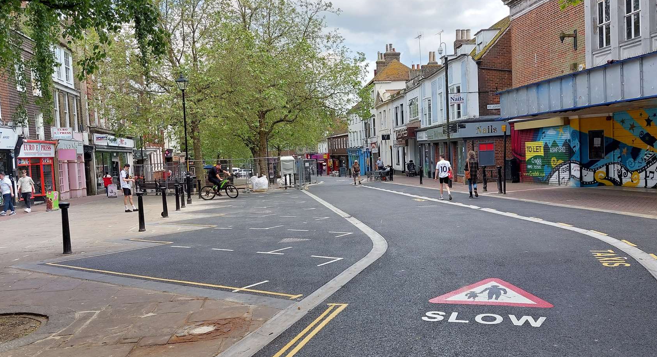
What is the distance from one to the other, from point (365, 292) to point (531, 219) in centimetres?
706

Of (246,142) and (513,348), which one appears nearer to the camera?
(513,348)

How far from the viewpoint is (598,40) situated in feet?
61.0

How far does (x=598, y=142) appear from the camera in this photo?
20.0 meters

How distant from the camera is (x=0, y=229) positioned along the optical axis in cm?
1535

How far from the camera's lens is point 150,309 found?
555 centimetres

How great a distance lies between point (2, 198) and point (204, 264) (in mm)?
18826

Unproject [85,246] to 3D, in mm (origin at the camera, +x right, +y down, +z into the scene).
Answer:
(-5061, 1409, 10821)

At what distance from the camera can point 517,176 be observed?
25882 millimetres

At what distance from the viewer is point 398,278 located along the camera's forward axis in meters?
6.35

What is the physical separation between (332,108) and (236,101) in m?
6.63

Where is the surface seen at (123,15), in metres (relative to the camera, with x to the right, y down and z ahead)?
(-2.80, -2.23, 7.05)

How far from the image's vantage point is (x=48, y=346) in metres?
4.60

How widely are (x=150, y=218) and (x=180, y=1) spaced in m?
15.5

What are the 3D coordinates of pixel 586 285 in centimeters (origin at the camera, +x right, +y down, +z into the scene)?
(286, 119, 561)

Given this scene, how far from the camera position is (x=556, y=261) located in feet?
22.4

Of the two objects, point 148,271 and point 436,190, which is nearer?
point 148,271

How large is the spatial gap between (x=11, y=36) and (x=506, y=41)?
2655 centimetres

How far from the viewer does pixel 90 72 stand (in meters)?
7.31

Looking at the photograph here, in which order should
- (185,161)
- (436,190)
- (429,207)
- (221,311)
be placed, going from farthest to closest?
(185,161), (436,190), (429,207), (221,311)

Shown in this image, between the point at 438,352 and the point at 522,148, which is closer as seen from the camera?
the point at 438,352

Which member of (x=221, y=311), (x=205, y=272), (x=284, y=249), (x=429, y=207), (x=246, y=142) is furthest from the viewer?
(x=246, y=142)

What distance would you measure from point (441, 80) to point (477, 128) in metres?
7.04
